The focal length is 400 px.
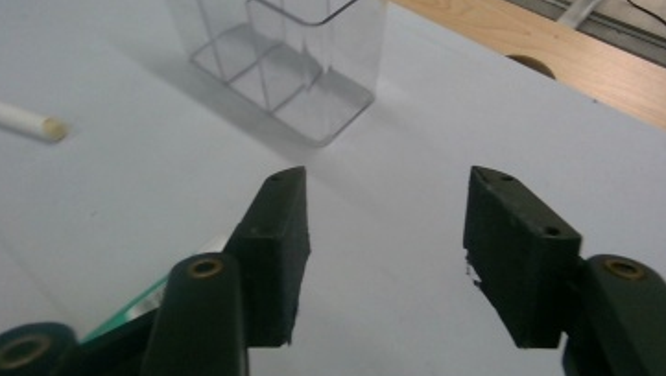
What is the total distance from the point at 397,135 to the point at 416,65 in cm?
6.6

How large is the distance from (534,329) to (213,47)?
22.7 cm

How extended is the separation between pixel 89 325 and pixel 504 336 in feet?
0.622

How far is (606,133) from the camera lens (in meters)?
0.246

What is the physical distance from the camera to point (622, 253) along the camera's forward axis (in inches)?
8.02

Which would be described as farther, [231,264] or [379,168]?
[379,168]

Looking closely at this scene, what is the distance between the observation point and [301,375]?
0.574 ft

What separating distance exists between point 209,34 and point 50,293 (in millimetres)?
157

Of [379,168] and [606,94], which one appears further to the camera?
[606,94]

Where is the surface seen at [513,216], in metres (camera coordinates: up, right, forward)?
(-0.006, 0.036, 0.079)

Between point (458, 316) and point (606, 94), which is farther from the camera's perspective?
point (606, 94)

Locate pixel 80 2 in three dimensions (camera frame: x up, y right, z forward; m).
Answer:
(0.146, -0.198, 0.317)

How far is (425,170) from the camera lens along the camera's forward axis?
0.758 feet

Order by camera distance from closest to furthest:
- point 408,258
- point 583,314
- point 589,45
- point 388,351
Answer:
point 583,314
point 388,351
point 408,258
point 589,45

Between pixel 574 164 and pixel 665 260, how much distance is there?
2.65 inches

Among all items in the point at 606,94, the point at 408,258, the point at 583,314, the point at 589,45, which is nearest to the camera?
the point at 583,314

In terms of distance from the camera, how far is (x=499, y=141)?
24.2 cm

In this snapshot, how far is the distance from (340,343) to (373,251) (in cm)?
4.8

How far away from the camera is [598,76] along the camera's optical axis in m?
0.303

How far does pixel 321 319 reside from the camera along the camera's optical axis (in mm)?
187

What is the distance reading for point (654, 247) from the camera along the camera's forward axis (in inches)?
8.08

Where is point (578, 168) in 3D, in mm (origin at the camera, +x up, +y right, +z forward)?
(12, 147, 232)

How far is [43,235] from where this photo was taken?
21.1 centimetres
